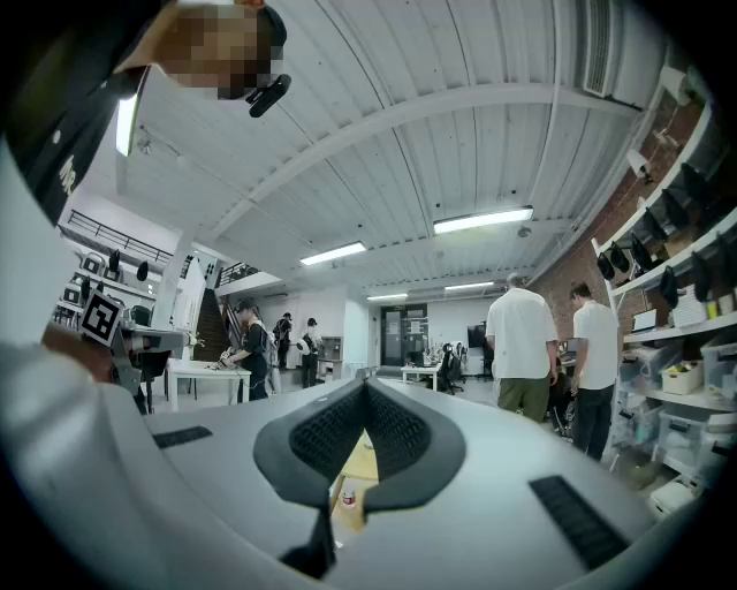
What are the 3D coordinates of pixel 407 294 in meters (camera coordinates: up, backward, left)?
(-0.037, -4.760, -1.152)

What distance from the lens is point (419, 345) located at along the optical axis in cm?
351.8

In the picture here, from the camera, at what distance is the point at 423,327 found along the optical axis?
216.79 inches

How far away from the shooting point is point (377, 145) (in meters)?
1.407

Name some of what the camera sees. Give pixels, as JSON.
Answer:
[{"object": "table", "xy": [359, 461]}]

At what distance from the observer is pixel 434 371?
2.535 m

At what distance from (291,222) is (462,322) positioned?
5.350m

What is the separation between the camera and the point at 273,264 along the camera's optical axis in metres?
3.964

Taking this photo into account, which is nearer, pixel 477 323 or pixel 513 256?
pixel 513 256

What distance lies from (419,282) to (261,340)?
4161mm

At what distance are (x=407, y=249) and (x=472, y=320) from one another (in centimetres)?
365.5

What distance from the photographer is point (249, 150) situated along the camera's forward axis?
133.0 centimetres

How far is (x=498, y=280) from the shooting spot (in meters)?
4.066

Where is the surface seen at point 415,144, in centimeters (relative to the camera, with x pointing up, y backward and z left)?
(144.0, -135.8, -48.1)

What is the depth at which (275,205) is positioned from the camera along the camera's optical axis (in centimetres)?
218.3

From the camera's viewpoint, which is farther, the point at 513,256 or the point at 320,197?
the point at 513,256

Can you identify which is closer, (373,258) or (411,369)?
(411,369)

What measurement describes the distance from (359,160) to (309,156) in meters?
0.527
